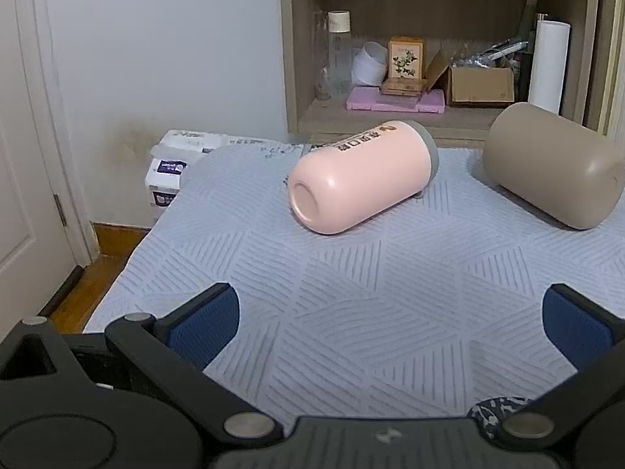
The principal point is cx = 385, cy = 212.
In millimeters, what is the displacement from the camera's optical center to the pink cup? Use the axes x forward, y right, z up.
325, -21, 0
